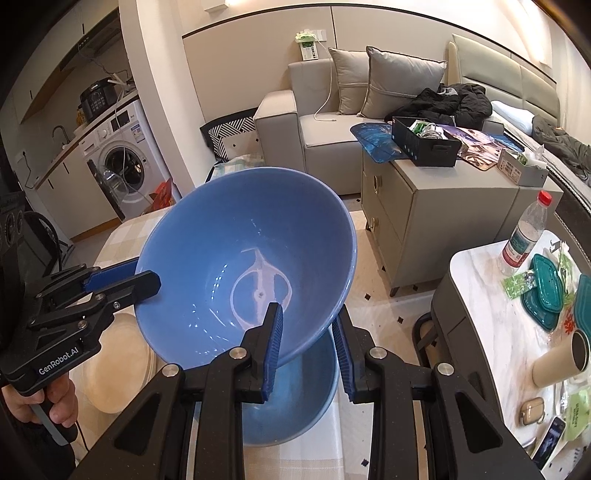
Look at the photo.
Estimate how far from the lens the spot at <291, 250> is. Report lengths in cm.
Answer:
19.6 cm.
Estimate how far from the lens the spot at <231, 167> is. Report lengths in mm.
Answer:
1497 mm.
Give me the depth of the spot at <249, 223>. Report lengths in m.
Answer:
0.203 m.
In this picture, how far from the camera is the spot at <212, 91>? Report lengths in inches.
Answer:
48.4 in.
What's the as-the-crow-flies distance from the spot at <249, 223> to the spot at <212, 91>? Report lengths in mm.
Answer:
1674 mm.
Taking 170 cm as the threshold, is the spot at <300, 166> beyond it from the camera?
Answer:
No.
